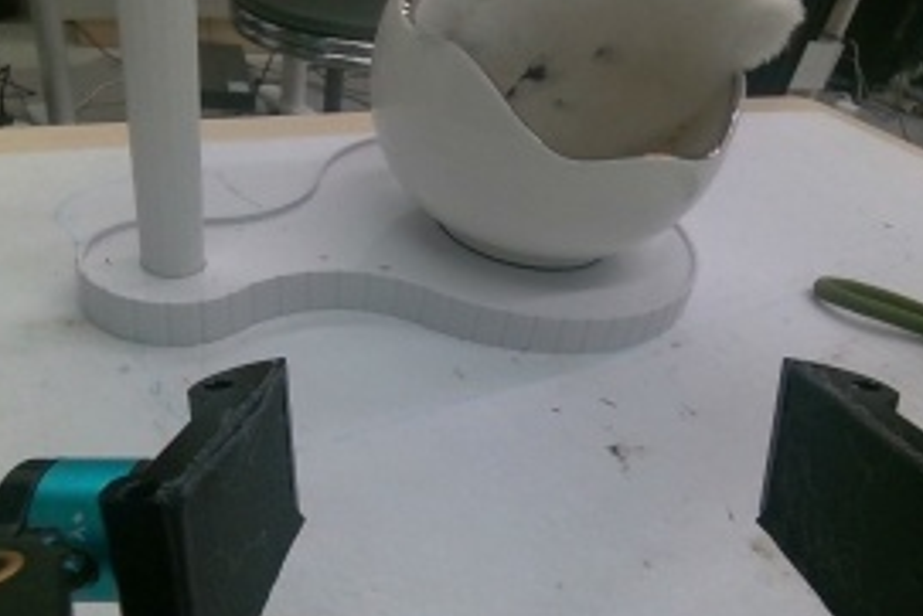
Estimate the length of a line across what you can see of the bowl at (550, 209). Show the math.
Physical size ≈ 12.0 cm
Opposite edges: (374, 109), (706, 187)
Size in the image = sqrt((706 - 374)^2 + (187 - 109)^2) = 341 px
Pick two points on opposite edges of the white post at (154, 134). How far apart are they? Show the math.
Physical size ≈ 1.9 cm
Opposite edges: (129, 136), (197, 133)
Size in the image = sqrt((197 - 129)^2 + (136 - 133)^2) = 68 px
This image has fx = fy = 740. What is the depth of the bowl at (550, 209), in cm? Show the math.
Depth = focal length * physical size / size in the image = 740 * 12.0 / 341 = 26.0 cm
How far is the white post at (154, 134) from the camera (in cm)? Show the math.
Depth = focal length * physical size / size in the image = 740 * 1.9 / 68 = 20.7 cm
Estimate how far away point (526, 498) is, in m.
0.214
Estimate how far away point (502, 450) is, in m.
0.228
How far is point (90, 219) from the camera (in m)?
0.282
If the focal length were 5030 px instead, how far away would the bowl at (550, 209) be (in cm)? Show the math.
Depth = focal length * physical size / size in the image = 5030 * 12.0 / 341 = 177.0 cm
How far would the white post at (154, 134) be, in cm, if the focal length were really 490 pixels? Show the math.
Depth = focal length * physical size / size in the image = 490 * 1.9 / 68 = 13.7 cm
